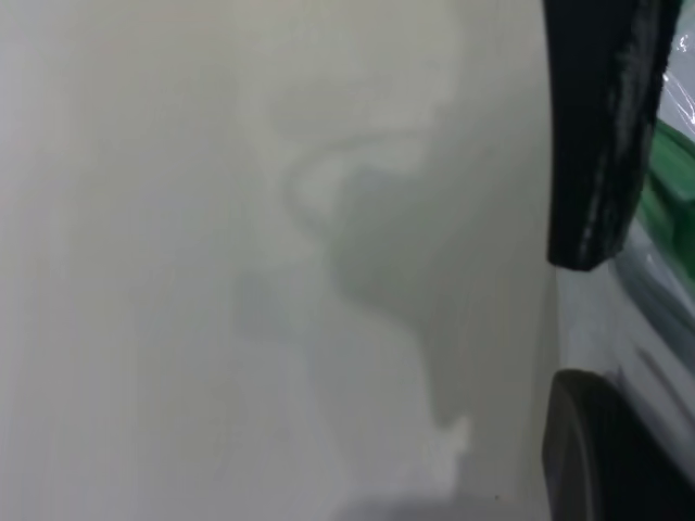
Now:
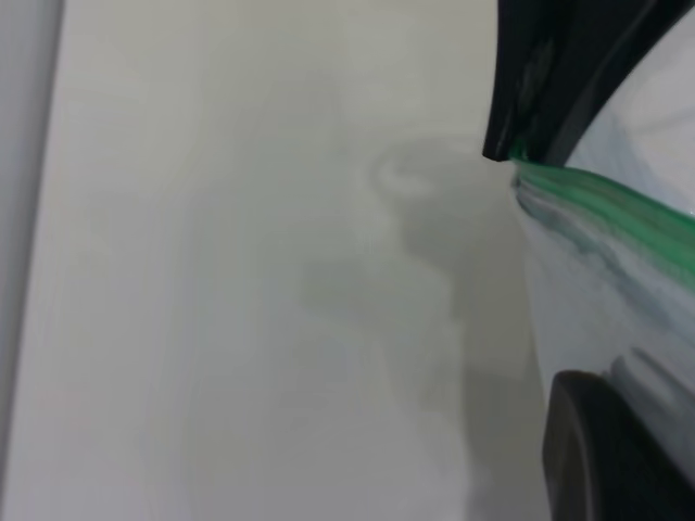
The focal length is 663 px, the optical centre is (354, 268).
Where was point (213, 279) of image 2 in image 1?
[31, 301]
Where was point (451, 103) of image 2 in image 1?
[345, 59]
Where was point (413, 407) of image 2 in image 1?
[301, 467]
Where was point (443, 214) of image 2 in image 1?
[338, 204]
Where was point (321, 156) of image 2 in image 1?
[179, 131]
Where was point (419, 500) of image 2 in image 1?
out of view
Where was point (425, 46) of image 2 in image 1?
out of view
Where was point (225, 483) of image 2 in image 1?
out of view
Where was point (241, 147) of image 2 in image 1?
[72, 120]
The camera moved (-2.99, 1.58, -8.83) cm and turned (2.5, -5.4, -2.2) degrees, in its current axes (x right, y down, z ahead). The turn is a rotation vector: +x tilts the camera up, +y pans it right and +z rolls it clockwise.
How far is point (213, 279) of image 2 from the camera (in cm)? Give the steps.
Match in image 1: (31, 301)
Lens distortion: small
Corrected for the turn = (31, 301) rotated by (-2.5, 5.4, 2.2) degrees = (103, 317)
Shift in x = 103 - 213 = -110 px
Pixels from centre = 103 - 354 = -251 px
Depth = (focal length * move right - pixels from centre * move ahead) / shift = (663 * (-2.99) - (-251) * (-8.83)) / (-110) = (-1982.37 - 2216.33) / (-110) = -4198.7 / (-110) = 38.2 cm
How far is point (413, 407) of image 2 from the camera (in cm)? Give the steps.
Match in image 1: (301, 467)
Lens distortion: small
Corrected for the turn = (301, 467) rotated by (-2.5, 5.4, 2.2) degrees = (355, 497)
Shift in y = 497 - 407 = 90 px
Pixels from centre = 497 - 268 = 229 px
Depth = (focal length * move down - pixels from centre * move ahead) / shift = (663 * 1.58 - 229 * (-8.83)) / 90 = (1047.54 - (-2022.07)) / 90 = 3069.61 / 90 = 34.1 cm
